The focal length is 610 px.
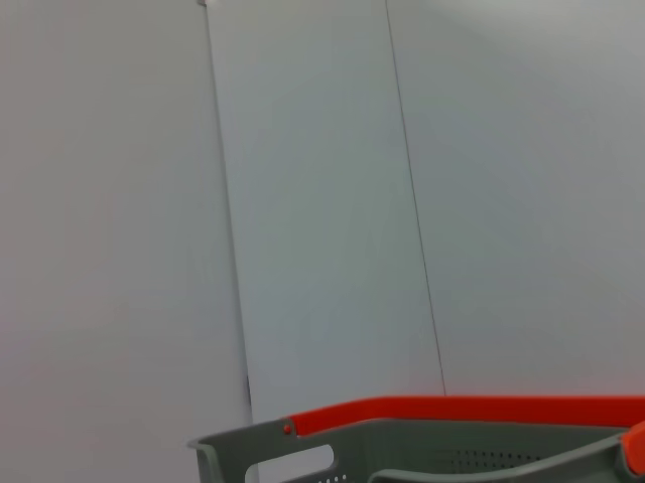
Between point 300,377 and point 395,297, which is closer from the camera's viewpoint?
point 395,297

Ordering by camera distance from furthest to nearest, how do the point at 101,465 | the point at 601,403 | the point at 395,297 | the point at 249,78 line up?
1. the point at 249,78
2. the point at 101,465
3. the point at 395,297
4. the point at 601,403

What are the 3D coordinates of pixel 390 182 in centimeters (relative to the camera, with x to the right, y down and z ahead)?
(7.3, -7.3, 71.8)

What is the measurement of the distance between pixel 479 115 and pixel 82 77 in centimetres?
60.3

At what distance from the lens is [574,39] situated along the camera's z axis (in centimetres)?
53.1

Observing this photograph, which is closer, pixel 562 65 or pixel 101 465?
pixel 562 65

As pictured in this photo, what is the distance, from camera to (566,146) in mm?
541

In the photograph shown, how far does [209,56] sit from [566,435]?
0.807 meters

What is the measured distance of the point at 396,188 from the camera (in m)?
0.711

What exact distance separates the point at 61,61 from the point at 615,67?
0.745 metres

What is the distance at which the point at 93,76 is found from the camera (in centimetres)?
91.8

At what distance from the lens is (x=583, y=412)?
1.726 feet

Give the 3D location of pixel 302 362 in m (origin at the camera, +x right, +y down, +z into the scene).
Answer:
(-0.036, 0.168, 0.863)

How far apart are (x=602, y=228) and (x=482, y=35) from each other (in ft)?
0.742

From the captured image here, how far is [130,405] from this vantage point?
2.823 feet

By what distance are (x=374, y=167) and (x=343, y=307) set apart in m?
0.188

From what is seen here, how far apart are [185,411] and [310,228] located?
33.1 centimetres

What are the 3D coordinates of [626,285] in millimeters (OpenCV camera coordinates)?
(244, 34, 505)

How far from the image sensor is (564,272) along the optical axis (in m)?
0.549

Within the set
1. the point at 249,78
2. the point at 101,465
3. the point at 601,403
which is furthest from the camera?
the point at 249,78

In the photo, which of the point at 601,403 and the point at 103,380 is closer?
the point at 601,403

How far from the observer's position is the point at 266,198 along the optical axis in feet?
3.018

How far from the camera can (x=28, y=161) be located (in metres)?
0.847
